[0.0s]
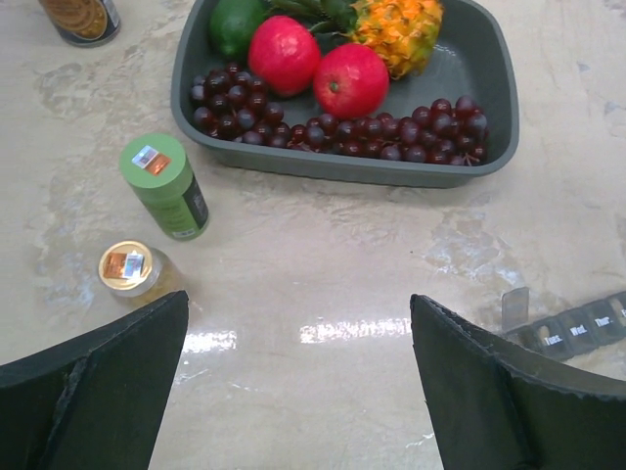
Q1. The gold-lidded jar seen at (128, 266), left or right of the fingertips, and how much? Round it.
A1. Left by 12 centimetres

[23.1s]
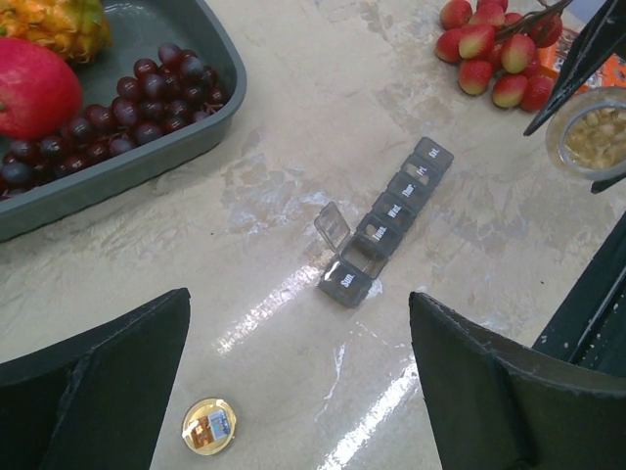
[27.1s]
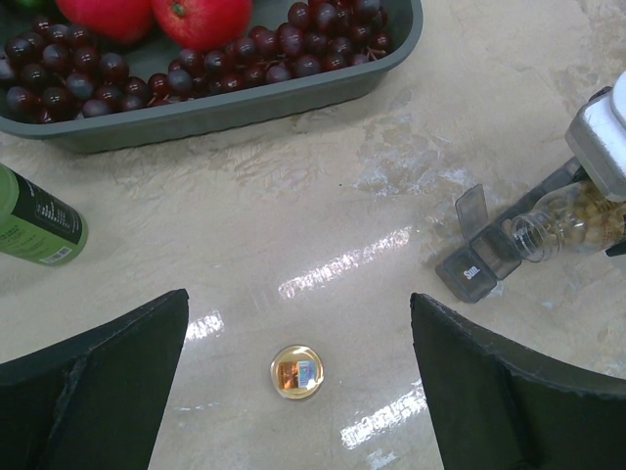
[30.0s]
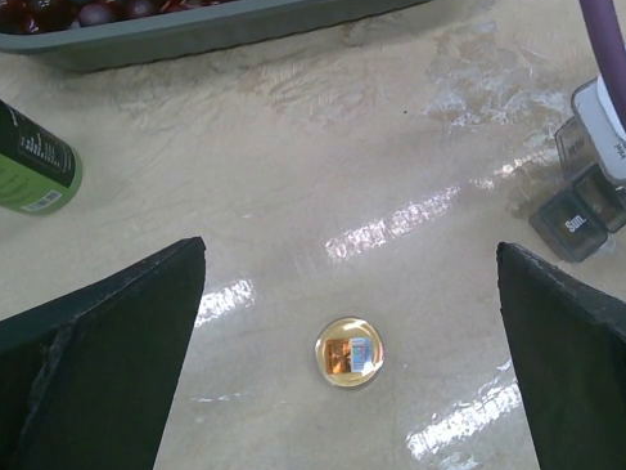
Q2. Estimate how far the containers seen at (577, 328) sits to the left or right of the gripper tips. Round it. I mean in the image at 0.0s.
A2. Right by 25 centimetres

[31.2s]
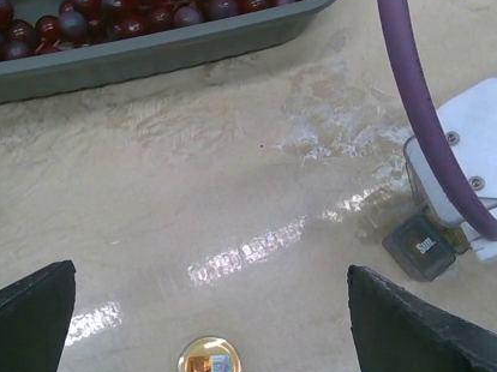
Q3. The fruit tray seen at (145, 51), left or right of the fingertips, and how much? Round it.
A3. Left by 5 centimetres

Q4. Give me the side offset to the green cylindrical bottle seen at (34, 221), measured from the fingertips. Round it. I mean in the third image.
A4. Left by 17 centimetres

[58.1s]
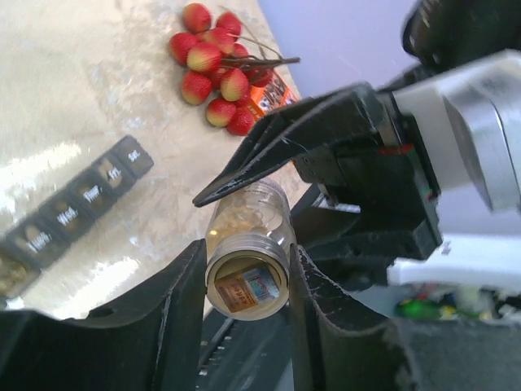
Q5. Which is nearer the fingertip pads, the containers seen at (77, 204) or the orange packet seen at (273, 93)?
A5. The containers

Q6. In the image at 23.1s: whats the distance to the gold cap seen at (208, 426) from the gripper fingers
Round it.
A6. Approximately 18 centimetres

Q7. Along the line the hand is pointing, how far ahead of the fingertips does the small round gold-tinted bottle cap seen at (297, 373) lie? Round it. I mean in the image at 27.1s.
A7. Approximately 3 centimetres

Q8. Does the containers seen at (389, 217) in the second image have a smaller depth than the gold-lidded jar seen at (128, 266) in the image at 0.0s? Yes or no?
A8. No

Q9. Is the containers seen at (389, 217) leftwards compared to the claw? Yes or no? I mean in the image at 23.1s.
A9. No

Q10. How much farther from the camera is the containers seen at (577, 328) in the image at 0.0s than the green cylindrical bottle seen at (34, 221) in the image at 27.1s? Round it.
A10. 11 centimetres

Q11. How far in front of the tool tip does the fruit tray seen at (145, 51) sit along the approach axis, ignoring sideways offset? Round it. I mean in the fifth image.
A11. Approximately 18 centimetres

